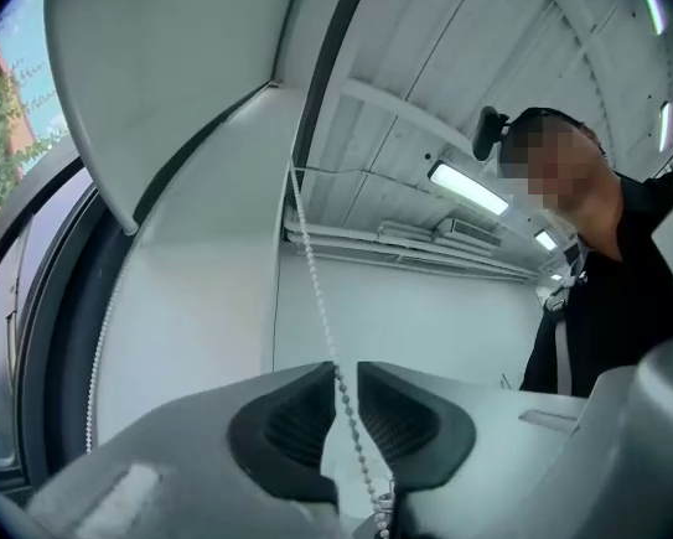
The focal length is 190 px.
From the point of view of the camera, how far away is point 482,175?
4.912 ft

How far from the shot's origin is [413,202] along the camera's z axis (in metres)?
1.90

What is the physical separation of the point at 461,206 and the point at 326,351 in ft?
7.26

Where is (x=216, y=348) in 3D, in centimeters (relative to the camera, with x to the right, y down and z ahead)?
(-13.7, 9.0, 18.2)

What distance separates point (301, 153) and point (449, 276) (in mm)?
2594

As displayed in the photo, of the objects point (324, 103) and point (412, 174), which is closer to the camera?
point (324, 103)

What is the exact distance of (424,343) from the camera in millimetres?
1985

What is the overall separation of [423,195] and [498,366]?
2798 mm

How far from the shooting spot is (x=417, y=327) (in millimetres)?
2057

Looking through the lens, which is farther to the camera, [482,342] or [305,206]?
[482,342]

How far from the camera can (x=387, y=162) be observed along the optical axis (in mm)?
1504

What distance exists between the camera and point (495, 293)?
2.83m

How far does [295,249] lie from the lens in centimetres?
204.6

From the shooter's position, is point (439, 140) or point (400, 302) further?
point (400, 302)

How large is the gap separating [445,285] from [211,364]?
290.7 cm

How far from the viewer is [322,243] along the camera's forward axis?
1.84 meters

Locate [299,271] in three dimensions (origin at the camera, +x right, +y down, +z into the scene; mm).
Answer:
(-394, 25, 1957)
